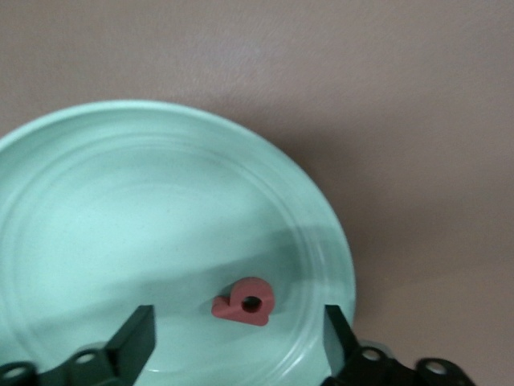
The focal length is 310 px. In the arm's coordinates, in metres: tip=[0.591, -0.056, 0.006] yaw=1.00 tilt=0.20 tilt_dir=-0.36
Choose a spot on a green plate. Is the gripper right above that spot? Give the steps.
Green plate: at (120, 200)
Where the gripper would land: (240, 311)
Offset right in the image ~ -0.057 m
Offset up in the image ~ 0.062 m
Image right, in the arm's axes = (cos(yaw), sin(yaw)) = (cos(1.00), sin(1.00)) = (0.540, 0.841)
Image up, in the arm's axes = (-sin(yaw), cos(yaw)) = (-0.841, 0.540)
Move = offset right * image right + offset up * image up = -0.057 * (0.540, 0.841) + 0.062 * (-0.841, 0.540) = (-0.083, -0.014) m
Goal = tip + move = (0.591, -0.056) + (-0.083, -0.014) = (0.508, -0.070) m
Length of the move = sqrt((-0.083)**2 + (-0.014)**2) = 0.084 m
Lined up (within 0.02 m)? 0.084 >= 0.02, so no
